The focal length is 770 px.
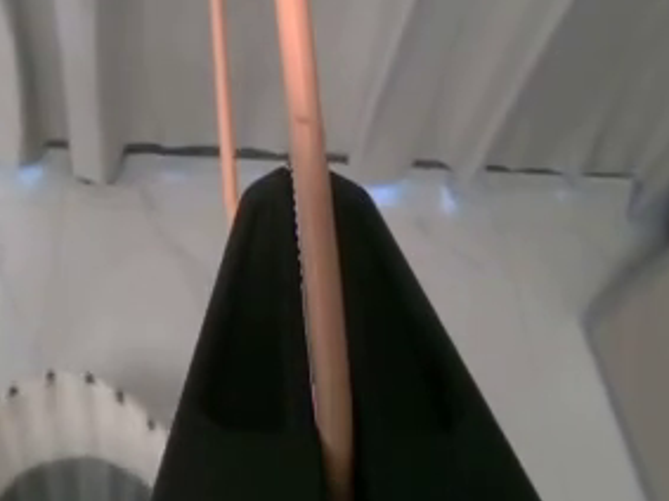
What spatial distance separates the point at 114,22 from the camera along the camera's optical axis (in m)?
1.042

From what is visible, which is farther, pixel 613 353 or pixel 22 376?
pixel 613 353

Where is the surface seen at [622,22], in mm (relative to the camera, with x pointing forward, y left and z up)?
(1256, -452, 363)

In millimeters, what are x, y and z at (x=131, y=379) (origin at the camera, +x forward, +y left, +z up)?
(1166, 317, -200)

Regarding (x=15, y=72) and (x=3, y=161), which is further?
(x=3, y=161)

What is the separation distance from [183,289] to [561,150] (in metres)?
0.775

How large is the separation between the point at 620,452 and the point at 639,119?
0.592m

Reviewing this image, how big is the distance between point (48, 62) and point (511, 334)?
900 mm

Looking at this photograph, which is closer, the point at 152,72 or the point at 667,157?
the point at 152,72

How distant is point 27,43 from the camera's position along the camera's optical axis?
3.653 feet

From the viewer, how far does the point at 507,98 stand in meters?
1.296

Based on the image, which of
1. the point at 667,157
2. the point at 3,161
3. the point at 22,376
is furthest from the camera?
the point at 667,157

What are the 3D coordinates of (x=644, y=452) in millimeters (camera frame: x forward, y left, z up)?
(1266, -474, -312)

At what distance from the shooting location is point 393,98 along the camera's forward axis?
1.288 metres

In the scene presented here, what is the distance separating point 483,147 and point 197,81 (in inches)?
20.50

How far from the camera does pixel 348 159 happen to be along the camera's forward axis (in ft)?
4.691

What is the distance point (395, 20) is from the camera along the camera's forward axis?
3.760ft

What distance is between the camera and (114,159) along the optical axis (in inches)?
50.69

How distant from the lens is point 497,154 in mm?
1512

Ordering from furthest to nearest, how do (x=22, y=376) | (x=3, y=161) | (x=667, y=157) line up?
(x=667, y=157)
(x=3, y=161)
(x=22, y=376)

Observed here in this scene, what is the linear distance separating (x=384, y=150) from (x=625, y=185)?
0.532 meters

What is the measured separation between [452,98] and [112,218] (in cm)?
62.4

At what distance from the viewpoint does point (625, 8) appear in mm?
1233
